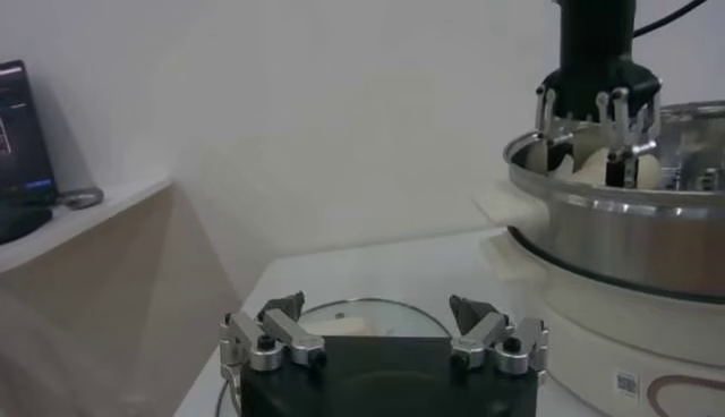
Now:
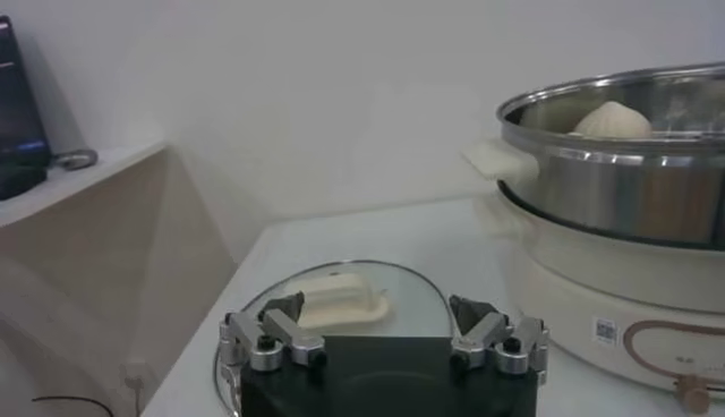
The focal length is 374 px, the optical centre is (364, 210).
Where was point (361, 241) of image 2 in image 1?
[367, 279]
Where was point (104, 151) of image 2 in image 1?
[110, 188]
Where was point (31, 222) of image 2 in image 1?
[34, 258]
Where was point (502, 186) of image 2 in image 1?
[512, 231]
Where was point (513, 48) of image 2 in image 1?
[515, 85]
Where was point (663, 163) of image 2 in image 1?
[677, 215]
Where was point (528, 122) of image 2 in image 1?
[534, 165]
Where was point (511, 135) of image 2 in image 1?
[518, 178]
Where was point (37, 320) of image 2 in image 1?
[36, 358]
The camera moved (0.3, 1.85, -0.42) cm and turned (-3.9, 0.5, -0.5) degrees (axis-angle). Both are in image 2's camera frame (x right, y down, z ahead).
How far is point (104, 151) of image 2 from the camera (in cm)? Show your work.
Same point in image 1: (110, 188)
Lens distortion: small
Without the rotation = (110, 188) rotated by (3.9, -0.5, 0.5) degrees = (104, 160)
Shift in y = 160 - 151 = 9 px, too small to triangulate
Depth ≈ 74.4 cm
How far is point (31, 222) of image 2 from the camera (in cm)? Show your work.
Same point in image 1: (34, 258)
Lens distortion: small
Without the rotation = (34, 258) rotated by (3.9, -0.5, 0.5) degrees = (30, 230)
Shift in y = 230 - 222 = 8 px, too small to triangulate
Depth ≈ 87.1 cm
